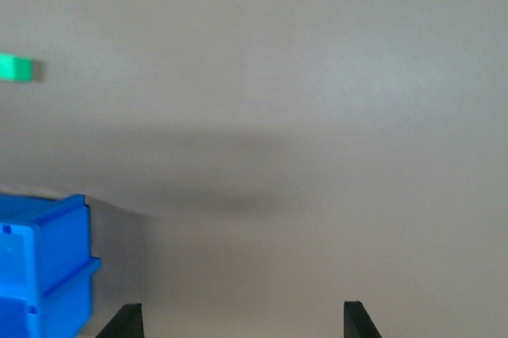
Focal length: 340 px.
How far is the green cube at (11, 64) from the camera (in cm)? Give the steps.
Real size ≈ 3.8 cm
Edges: (9, 80), (13, 55)
Size in the image = √((13 − 9)² + (80 − 55)²) = 25 px
Distance from the camera = focal length × real size ÷ size in the image = 340 × 3.8 ÷ 25 = 51.7 cm
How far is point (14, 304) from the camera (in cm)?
63.9
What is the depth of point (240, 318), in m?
0.604
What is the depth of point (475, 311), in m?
0.546
